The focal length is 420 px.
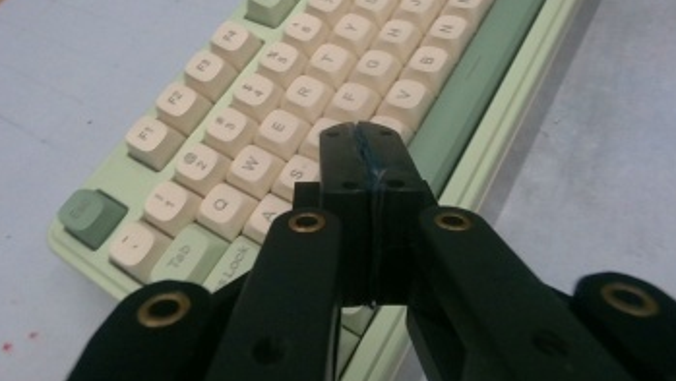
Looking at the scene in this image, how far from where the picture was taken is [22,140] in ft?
0.782

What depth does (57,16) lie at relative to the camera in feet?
0.958

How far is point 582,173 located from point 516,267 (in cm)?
12.0

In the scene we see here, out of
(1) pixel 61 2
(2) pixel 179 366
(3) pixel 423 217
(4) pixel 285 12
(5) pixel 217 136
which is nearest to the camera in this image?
(2) pixel 179 366

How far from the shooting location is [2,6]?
31.4 centimetres

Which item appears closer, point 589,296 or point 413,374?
point 589,296

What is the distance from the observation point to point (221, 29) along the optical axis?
7.34 inches

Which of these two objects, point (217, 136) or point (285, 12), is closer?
point (217, 136)

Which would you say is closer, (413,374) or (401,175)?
(401,175)

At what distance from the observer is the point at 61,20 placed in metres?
0.288

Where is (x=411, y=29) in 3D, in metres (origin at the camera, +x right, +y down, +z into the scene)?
(0.031, -0.067, 0.175)

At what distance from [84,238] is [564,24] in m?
0.213

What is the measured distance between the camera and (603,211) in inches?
6.11

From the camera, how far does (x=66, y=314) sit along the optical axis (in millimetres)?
180

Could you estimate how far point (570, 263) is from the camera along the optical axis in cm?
14.9

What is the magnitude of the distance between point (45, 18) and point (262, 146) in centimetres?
24.5

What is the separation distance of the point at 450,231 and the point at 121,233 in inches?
4.86

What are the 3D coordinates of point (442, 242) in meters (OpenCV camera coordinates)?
(0.018, 0.009, 0.072)

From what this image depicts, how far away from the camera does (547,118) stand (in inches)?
6.98

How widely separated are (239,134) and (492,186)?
0.102 metres

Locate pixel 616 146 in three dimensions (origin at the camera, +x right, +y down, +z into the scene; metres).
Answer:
(0.110, -0.018, 0.166)

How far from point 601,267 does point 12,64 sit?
353 millimetres

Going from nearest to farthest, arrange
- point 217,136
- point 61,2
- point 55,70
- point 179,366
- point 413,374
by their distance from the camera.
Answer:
point 179,366, point 413,374, point 217,136, point 55,70, point 61,2
